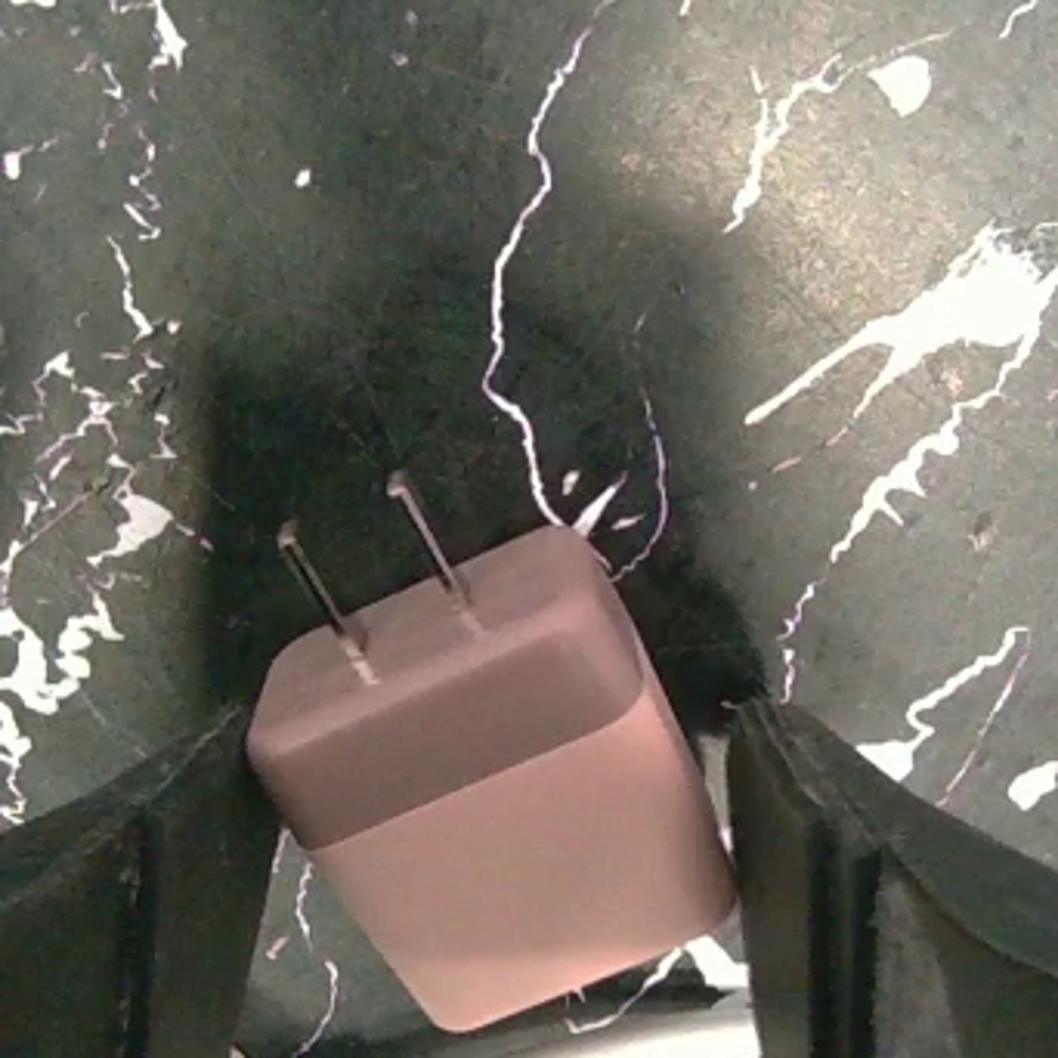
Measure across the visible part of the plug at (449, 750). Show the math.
Actual size ≈ 4.2 cm
Opposite edges: (288, 824), (648, 660)
Size in the image = √((648 − 288)² + (824 − 660)²) = 396 px
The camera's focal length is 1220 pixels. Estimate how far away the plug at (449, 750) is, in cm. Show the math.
Depth = focal length × actual size / size in the image = 1220 × 4.2 / 396 = 12.9 cm
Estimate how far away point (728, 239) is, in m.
0.132
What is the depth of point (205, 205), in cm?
12.7
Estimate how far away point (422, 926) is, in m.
0.135
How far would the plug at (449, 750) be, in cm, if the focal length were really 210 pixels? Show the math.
Depth = focal length × actual size / size in the image = 210 × 4.2 / 396 = 2.2 cm
